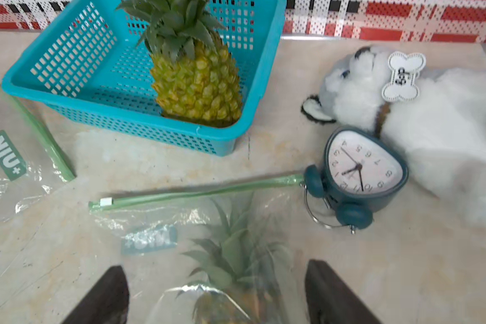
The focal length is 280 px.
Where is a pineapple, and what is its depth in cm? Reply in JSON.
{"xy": [195, 75], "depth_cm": 31.0}
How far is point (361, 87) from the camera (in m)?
0.33
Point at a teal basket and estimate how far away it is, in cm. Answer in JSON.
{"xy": [83, 68], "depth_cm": 50.2}
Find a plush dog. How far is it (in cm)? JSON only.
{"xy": [478, 134], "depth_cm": 26.8}
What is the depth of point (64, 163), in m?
0.42
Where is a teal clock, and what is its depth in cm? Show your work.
Position in the image: (361, 178)
Opposite edges: (328, 206), (382, 142)
Apparent size = √((382 - 328)² + (206 - 142)²) = 84 px
Physical size ≈ 9.1 cm
Distance = focal length × physical size / apparent size = 280 × 9.1 / 84 = 30.3 cm
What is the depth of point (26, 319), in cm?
31.6
